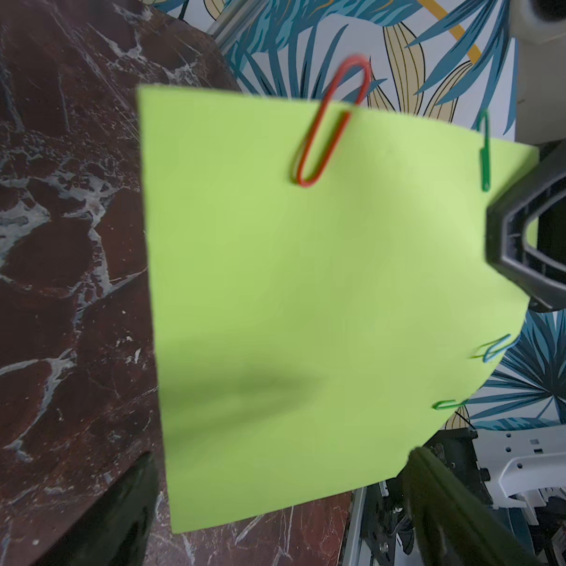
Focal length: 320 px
tool tip to the red paperclip @ <326, 127>, distance please
Answer in inches. A rough figure will do. Just the number.
3
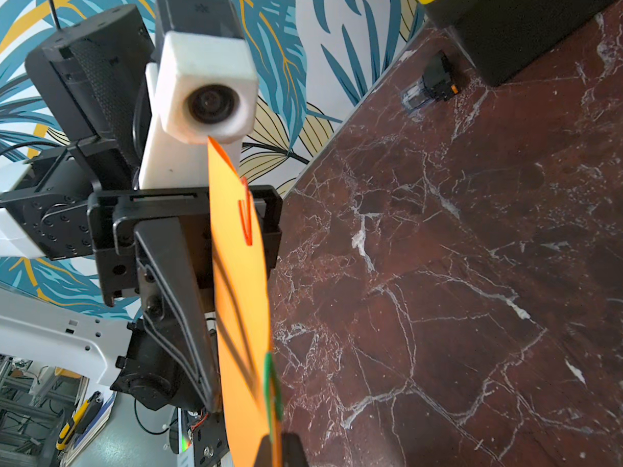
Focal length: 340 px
tool tip to the green paperclip @ <273, 389>, distance please
Answer in inches. A rough figure will do. Just the number.
1
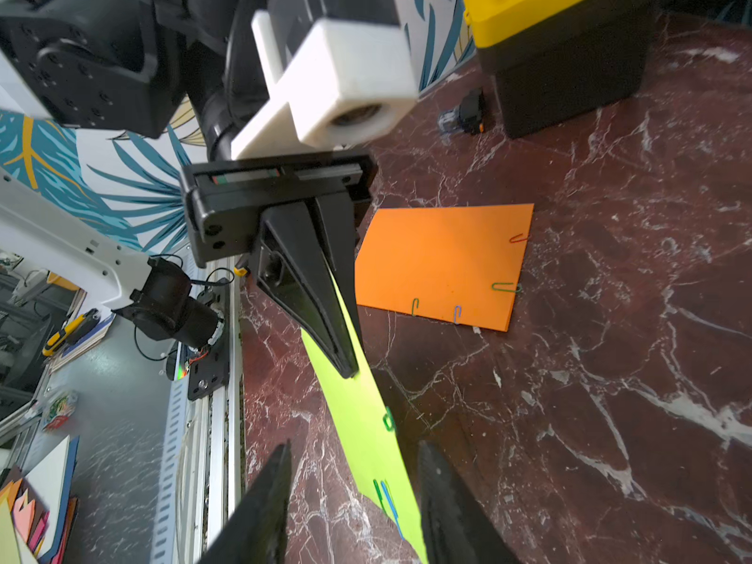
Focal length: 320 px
tool tip to the orange sheet @ <442, 263>, distance please
Answer in inches. A rough figure will do. Just the number.
12
